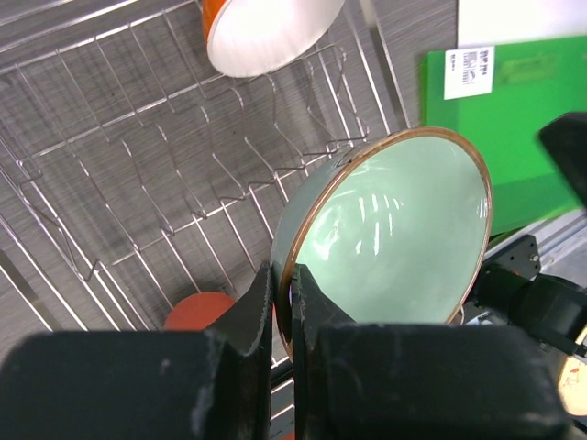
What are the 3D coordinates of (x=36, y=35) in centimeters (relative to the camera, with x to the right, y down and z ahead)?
(-20.9, -15.1, 28.8)

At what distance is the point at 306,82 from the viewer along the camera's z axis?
0.370 meters

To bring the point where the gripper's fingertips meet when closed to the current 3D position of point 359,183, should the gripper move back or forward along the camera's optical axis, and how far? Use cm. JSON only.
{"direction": "forward", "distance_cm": 2.8}

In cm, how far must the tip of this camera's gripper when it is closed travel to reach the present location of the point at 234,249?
24.6

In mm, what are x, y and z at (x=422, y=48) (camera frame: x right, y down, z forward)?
(145, -197, 405)

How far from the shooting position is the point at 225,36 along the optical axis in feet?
0.852

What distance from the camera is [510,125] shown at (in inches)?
18.24

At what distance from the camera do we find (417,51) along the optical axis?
0.404 meters

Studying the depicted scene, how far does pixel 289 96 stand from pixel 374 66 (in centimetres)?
10.4

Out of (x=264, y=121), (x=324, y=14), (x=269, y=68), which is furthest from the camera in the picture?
(x=264, y=121)

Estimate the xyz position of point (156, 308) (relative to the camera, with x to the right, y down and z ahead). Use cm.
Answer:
(-14.4, 9.0, 37.3)

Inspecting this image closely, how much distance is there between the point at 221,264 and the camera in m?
0.385

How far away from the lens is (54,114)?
304mm

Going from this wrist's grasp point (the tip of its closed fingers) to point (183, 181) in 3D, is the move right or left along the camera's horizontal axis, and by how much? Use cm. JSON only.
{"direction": "left", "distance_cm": 10.4}

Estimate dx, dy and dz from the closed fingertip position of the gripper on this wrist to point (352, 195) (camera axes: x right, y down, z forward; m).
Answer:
(0.032, -0.031, 0.030)

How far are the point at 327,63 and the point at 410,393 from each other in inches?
15.25

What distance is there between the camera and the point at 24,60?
0.947ft

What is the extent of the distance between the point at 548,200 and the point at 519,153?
100mm

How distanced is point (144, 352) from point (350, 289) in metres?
0.171

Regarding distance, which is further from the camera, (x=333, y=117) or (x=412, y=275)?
(x=333, y=117)

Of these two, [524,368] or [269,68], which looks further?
[269,68]

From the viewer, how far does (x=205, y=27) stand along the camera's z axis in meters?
0.241

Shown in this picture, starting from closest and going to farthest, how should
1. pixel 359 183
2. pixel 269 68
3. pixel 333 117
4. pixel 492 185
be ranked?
pixel 359 183
pixel 269 68
pixel 333 117
pixel 492 185

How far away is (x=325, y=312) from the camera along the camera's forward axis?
3.54 inches

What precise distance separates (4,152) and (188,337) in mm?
360

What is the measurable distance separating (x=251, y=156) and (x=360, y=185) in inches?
8.36

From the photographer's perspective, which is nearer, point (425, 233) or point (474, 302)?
point (425, 233)
